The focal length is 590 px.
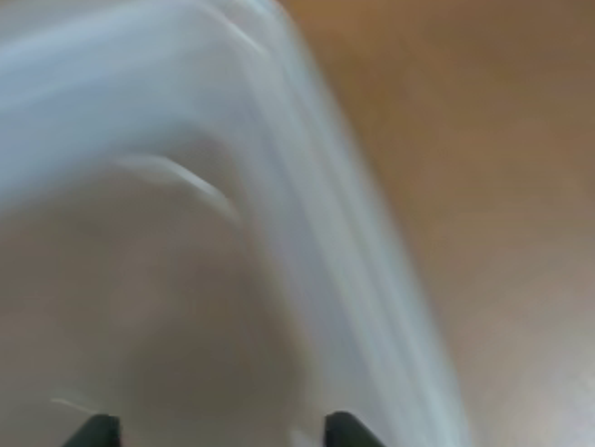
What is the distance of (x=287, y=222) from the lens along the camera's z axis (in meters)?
0.23

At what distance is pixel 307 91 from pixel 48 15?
110 mm

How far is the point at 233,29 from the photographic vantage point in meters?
0.24

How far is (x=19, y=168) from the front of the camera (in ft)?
0.73

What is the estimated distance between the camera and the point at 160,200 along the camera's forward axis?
22.8 centimetres

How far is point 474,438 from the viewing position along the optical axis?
0.766 ft

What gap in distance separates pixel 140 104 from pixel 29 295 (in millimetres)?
86

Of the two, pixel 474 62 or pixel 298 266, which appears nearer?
pixel 298 266

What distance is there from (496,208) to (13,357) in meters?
0.20

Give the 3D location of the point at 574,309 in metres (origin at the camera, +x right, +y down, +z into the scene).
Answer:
(0.108, 0.034, 0.245)

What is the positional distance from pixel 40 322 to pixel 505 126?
0.20 meters

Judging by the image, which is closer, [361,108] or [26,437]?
[26,437]

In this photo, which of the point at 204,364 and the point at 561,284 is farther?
the point at 561,284

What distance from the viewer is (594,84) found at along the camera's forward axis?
0.847ft

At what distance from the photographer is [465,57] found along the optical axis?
0.25 metres

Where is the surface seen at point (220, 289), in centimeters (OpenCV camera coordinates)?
(-3.0, 2.6, 22.7)

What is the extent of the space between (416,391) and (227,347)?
0.07 meters

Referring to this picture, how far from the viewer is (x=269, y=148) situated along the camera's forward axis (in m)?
0.24

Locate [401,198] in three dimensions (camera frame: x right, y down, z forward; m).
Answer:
(0.041, -0.010, 0.241)

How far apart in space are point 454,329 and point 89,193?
152mm

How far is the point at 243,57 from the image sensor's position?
0.24 meters
